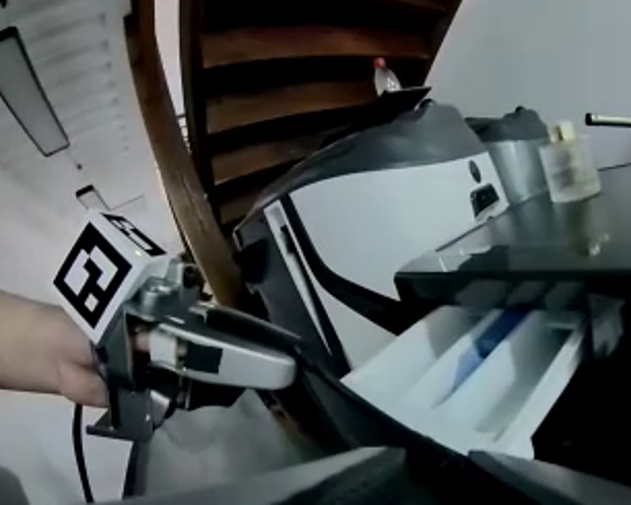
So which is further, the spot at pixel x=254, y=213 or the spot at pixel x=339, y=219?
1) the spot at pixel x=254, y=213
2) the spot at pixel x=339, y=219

1

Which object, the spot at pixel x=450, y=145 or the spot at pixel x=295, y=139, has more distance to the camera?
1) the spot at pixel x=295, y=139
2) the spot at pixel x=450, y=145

1

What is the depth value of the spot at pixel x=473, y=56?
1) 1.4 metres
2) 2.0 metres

1

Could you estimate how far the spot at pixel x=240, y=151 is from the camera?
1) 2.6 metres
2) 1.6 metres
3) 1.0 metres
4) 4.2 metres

2

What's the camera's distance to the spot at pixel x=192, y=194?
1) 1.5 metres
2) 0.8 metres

1

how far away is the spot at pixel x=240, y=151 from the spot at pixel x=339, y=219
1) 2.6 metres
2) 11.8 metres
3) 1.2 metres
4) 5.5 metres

3

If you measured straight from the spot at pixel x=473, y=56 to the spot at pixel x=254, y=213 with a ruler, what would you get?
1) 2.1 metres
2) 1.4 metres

2

